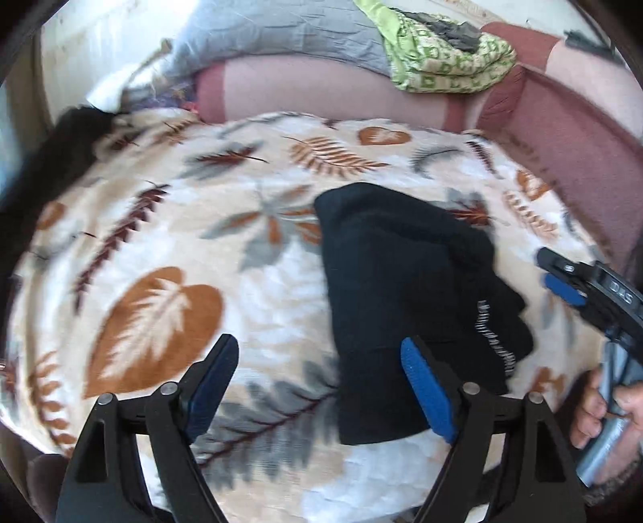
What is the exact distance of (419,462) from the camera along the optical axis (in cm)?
12.7

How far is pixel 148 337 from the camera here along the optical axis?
164 mm

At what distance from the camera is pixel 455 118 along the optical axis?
0.57 m

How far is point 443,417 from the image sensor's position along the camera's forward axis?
62 millimetres

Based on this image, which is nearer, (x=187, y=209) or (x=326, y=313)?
(x=326, y=313)

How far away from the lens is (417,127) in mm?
552

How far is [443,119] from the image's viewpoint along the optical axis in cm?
56.6

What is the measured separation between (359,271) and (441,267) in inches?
2.27

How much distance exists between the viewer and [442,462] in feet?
0.42

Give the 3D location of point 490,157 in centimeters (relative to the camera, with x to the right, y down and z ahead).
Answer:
(43.4, -28.5, 47.3)

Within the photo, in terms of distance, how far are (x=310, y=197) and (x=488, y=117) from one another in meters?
0.73

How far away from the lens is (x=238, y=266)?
22.1 centimetres

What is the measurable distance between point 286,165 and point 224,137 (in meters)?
0.20

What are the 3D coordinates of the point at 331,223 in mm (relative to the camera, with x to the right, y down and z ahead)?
(8, -35, 186)

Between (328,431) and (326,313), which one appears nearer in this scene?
(328,431)

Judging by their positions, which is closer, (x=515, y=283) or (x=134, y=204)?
(x=515, y=283)

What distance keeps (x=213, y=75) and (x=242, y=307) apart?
629mm

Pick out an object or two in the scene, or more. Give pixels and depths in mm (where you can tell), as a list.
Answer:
- leaf-print blanket [168,249]: 228 mm
- grey quilt [282,36]
- black pants [409,298]: 138 mm
- green patterned blanket [445,56]
